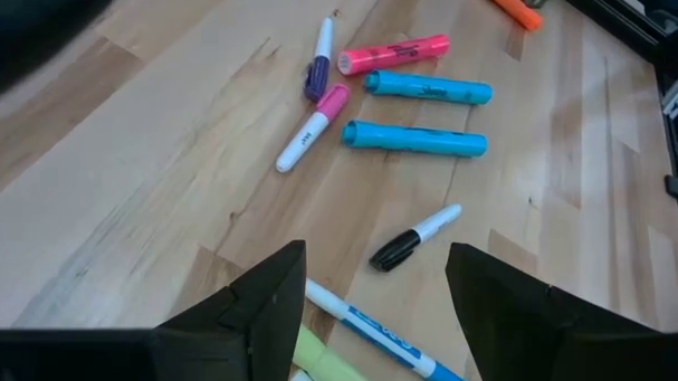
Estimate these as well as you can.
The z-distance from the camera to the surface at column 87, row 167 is 19.1 cm.
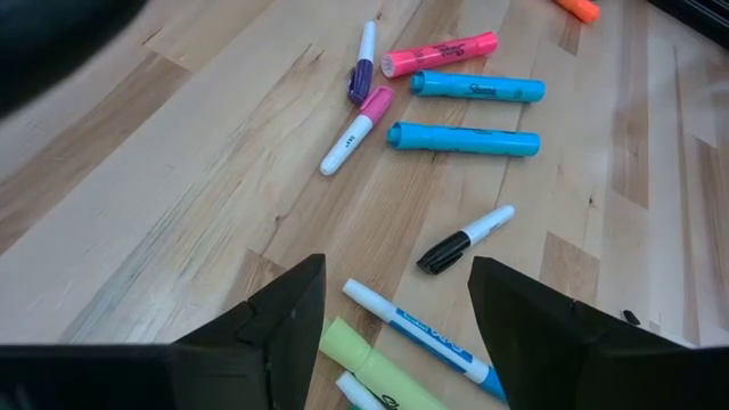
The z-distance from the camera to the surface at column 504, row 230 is 25.6 cm.
